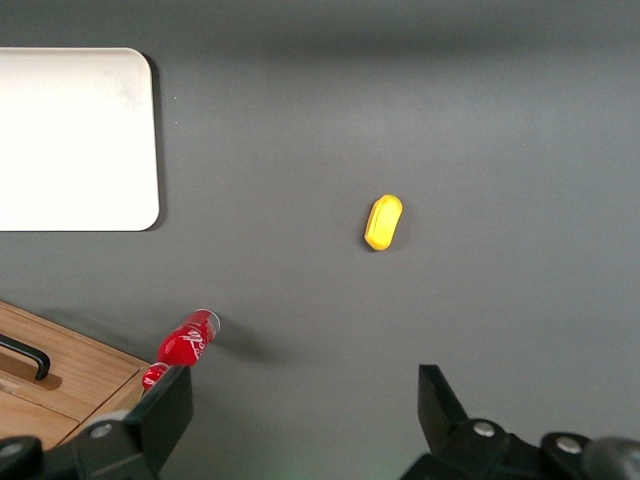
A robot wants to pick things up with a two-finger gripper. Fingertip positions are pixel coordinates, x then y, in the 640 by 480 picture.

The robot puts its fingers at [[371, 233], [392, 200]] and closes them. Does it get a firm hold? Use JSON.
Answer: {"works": false, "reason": "too_narrow"}

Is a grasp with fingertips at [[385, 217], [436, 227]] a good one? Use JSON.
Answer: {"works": false, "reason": "finger_hits_object"}

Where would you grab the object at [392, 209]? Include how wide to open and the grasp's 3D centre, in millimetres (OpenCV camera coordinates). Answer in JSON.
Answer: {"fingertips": [[362, 214], [398, 226]], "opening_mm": 58, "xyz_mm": [85, -30, 589]}

